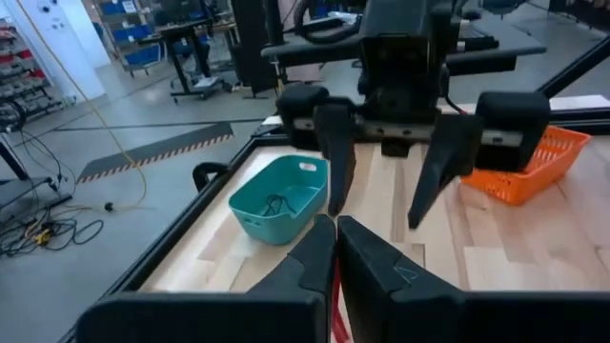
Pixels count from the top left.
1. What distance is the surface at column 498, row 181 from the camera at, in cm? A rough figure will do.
42 cm.
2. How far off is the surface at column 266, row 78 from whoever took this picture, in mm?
3548 mm.
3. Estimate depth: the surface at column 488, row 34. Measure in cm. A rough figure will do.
92 cm.
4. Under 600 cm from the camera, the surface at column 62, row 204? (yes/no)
Yes.
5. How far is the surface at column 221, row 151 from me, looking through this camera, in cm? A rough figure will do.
293 cm.
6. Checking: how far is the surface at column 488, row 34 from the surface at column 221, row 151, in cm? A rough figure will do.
243 cm.
